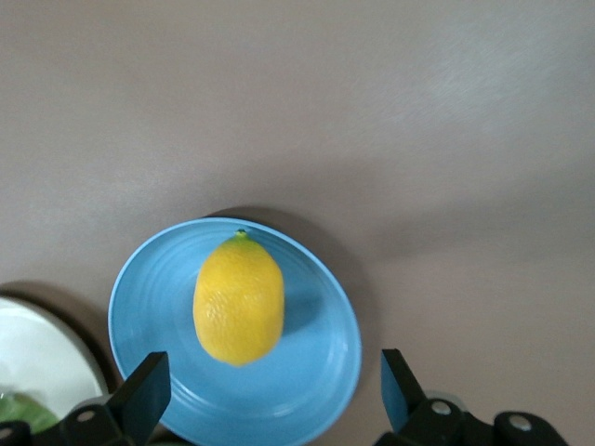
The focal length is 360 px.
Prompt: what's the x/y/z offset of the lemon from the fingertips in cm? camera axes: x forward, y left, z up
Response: (6.8, 2.9, 1.6)

